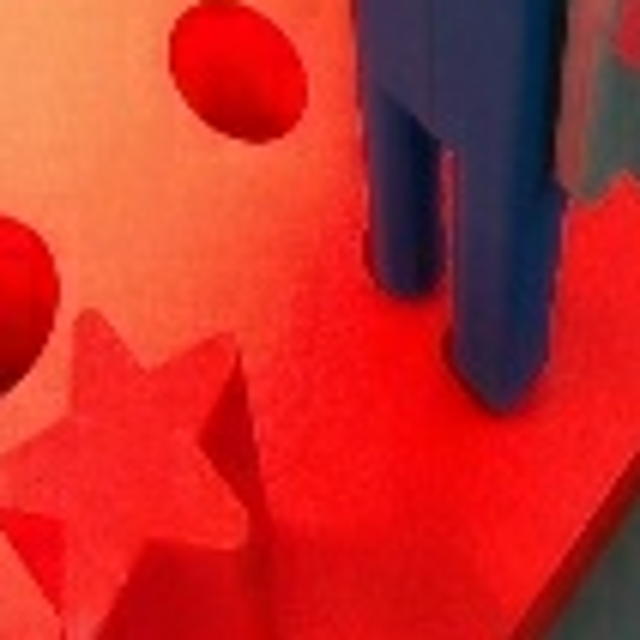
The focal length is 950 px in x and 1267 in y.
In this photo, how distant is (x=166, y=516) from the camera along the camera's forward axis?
12.3cm

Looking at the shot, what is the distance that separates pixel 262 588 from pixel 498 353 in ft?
0.177

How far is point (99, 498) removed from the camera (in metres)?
0.125

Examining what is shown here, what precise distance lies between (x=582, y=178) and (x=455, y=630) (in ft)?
0.224

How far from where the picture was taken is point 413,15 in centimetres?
13.5

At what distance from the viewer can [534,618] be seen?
0.179 m

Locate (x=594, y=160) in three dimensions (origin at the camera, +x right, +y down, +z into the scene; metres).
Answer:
(0.038, -0.017, 0.128)

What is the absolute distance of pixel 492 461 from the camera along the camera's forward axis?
0.178 meters

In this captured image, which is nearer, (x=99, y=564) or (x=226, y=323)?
(x=99, y=564)

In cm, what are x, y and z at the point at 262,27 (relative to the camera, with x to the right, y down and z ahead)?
(-1.3, -5.3, 22.6)

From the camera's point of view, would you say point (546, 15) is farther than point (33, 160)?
No

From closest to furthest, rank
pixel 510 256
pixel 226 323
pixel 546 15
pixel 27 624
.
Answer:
pixel 546 15
pixel 510 256
pixel 27 624
pixel 226 323

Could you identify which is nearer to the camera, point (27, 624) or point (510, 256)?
point (510, 256)

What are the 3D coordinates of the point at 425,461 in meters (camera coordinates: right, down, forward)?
(0.020, 0.020, 0.179)

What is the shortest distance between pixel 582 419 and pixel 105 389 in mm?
94

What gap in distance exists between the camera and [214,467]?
5.28 inches

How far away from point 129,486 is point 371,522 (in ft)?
0.201

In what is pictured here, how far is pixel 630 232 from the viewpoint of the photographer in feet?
0.643

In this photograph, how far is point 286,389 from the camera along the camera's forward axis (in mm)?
186

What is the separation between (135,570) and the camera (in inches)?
4.83

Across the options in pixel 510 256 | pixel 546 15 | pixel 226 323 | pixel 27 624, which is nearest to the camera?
pixel 546 15

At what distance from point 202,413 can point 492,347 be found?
61 mm

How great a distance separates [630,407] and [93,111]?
0.125m
